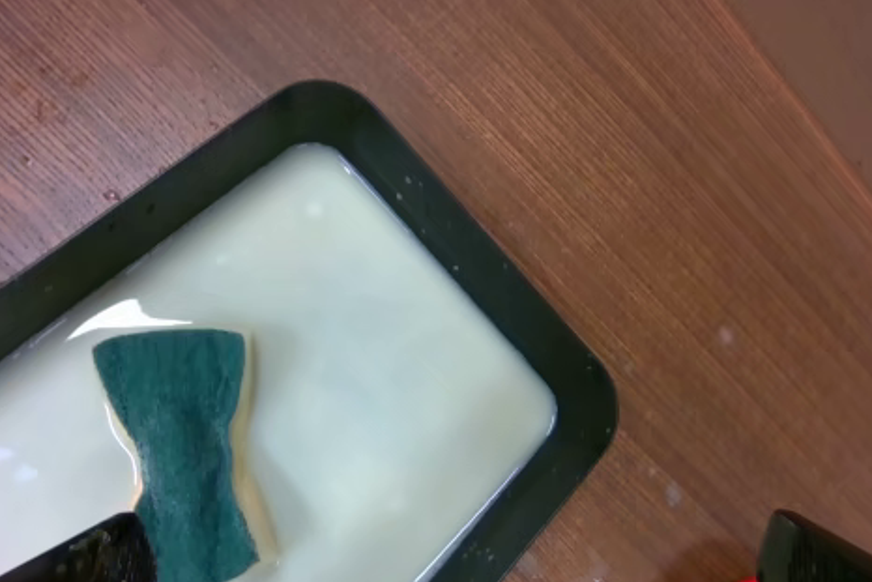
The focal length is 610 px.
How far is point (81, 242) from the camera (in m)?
0.20
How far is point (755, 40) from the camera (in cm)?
36.5
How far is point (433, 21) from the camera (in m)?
0.30
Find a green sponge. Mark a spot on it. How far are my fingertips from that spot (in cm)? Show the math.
Where the fingertips would meet: pixel (451, 547), depth ≈ 9.5 cm
Green sponge: pixel (171, 373), depth ≈ 20.3 cm
Forward = object depth - fingertip depth = 20.3 - 9.5 = 10.8 cm
Right of the fingertips ≈ -9.5 cm
Down from the fingertips ≈ -2.0 cm
Straight-line distance = √(forward² + right² + down²) = √(10.8² + (-9.5)² + (-2.0)²) = 14.5 cm
